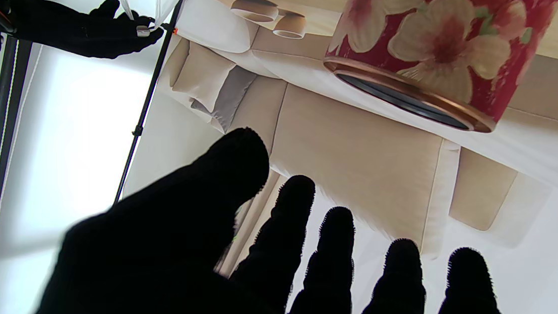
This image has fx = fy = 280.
Would you say the spot at <412, 158> is behind the spot at <25, 202>, depth-wise, from the camera's view? Answer in JSON. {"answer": false}
Find the depth of the spot at <330, 174>. In cm, please. Answer in JSON. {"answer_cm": 60.0}
Tell me the distance from the viewpoint to the spot at <463, 93>. In cm, please. Answer in JSON. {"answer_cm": 10.9}
